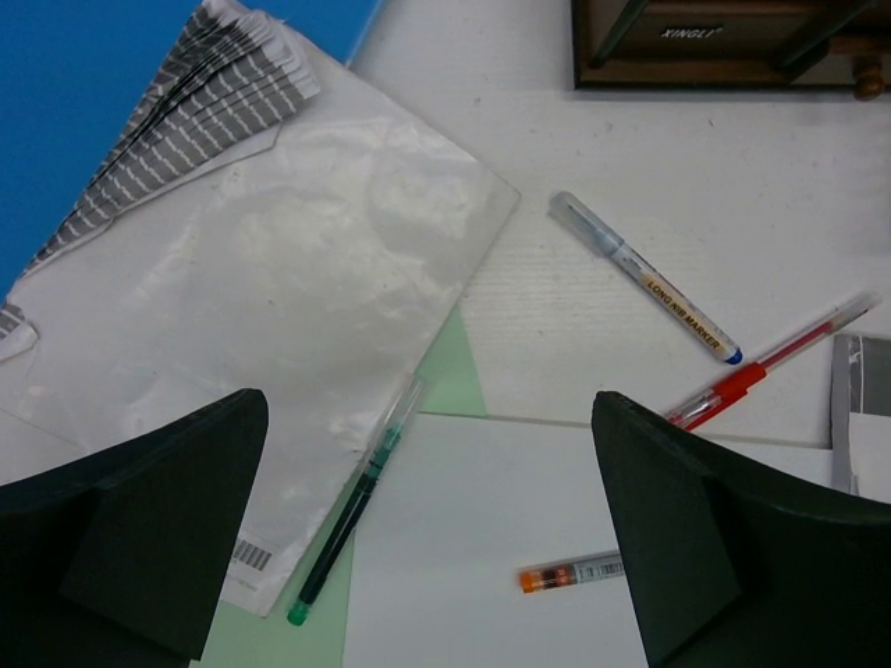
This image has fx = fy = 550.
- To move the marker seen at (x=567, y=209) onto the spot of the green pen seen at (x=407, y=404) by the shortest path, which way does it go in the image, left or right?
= left
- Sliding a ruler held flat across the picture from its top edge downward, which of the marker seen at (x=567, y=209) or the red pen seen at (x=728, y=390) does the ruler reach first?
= the marker
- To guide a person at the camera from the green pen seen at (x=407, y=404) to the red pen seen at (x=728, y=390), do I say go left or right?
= right
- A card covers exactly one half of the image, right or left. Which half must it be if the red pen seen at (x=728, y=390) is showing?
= left
